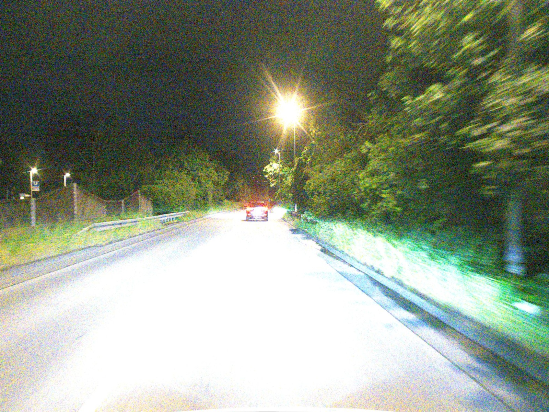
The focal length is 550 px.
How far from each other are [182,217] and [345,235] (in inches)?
1055

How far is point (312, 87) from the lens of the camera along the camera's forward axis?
1474 inches

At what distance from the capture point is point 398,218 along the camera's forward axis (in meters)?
13.4

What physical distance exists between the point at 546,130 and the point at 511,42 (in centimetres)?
240

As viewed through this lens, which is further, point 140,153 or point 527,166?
point 140,153

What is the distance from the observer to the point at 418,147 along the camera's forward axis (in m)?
7.91

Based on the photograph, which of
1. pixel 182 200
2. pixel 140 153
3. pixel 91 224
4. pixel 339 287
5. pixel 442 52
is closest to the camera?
pixel 442 52

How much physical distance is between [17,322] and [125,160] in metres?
40.1

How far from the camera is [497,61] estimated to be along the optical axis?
769 cm

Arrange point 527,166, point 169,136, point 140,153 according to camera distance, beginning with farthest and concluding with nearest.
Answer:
point 169,136 > point 140,153 > point 527,166

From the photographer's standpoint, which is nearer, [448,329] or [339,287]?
[448,329]

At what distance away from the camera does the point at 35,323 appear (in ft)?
23.5

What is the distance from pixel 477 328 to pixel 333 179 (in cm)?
1326

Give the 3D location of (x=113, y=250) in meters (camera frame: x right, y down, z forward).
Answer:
(-5.33, 1.40, 18.29)

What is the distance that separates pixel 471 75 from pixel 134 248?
13857 mm

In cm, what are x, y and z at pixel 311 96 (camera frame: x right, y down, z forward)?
(248, -697, 3700)

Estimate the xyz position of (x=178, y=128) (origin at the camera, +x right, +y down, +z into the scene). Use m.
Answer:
(-11.55, -8.89, 66.62)

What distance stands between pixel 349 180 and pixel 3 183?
59.9m

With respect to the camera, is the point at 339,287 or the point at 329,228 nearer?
the point at 339,287

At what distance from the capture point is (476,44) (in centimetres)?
716

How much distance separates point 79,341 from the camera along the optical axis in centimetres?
622

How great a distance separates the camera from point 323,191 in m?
18.7

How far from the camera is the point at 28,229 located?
51.9 feet
